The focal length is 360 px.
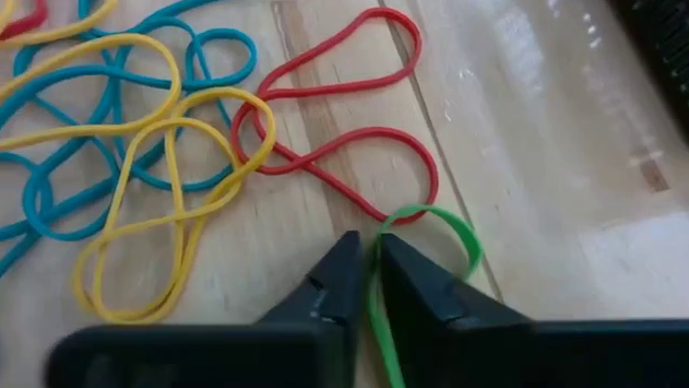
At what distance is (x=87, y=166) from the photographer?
0.093 m

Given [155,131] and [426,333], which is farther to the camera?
[155,131]

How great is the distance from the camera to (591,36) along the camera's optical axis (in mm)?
134

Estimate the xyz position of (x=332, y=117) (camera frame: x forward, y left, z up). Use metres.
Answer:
(0.104, 0.004, 0.022)

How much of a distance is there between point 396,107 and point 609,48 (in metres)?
0.094

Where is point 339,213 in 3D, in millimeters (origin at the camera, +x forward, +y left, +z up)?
(99, 2, -5)

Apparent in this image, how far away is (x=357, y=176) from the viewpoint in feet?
0.332

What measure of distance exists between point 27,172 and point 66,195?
0.011 metres

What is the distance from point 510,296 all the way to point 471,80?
0.222ft

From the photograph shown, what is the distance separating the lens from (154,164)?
9.5 cm

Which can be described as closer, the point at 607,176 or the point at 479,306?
the point at 479,306

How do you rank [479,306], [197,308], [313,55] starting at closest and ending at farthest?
[479,306]
[197,308]
[313,55]

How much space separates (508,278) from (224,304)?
77 millimetres

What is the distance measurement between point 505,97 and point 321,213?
0.074 m

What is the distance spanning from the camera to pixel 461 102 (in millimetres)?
109

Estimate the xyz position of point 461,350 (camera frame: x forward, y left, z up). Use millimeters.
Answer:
(57, -19, -25)

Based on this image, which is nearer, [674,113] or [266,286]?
[266,286]

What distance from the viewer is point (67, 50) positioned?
0.316 feet

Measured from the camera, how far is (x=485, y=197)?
104 mm

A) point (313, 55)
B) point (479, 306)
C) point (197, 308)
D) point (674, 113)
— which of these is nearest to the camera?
point (479, 306)

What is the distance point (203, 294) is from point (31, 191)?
0.049 meters

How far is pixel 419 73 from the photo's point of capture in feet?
0.362

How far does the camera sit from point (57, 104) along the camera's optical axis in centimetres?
9.6
